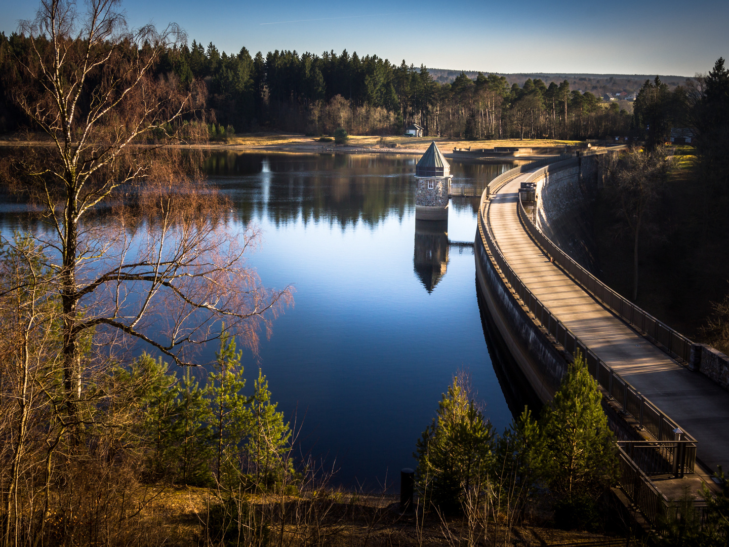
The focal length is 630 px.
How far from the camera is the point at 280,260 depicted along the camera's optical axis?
4200cm

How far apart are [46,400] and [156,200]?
871cm

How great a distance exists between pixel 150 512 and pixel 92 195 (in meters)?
6.68

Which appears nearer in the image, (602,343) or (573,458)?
(573,458)

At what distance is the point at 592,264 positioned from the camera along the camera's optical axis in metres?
55.6

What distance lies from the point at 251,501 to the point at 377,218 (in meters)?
48.6

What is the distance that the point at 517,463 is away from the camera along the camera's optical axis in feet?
42.0

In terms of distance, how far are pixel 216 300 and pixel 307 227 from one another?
3789 centimetres

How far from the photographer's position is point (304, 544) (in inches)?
327

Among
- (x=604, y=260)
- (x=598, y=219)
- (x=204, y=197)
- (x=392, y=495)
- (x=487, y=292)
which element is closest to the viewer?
(x=392, y=495)

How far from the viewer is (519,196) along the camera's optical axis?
55042 mm

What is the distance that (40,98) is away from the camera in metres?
14.6

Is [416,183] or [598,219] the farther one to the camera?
[598,219]

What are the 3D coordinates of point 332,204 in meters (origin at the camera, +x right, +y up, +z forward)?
(-3.18, 6.95, 63.26)

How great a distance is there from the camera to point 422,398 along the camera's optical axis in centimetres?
2337

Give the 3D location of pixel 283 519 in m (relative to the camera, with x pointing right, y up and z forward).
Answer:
(-1.03, -3.13, 8.01)

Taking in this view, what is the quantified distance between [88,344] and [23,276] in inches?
116

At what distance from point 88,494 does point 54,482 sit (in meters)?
1.40

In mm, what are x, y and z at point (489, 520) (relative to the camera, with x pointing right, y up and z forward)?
(2418, -4780, 12138)

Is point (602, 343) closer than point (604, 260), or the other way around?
point (602, 343)

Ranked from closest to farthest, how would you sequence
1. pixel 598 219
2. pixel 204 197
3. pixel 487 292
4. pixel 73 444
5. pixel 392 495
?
pixel 73 444 → pixel 392 495 → pixel 204 197 → pixel 487 292 → pixel 598 219

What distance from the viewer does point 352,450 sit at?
1982cm

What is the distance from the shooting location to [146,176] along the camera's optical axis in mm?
15835
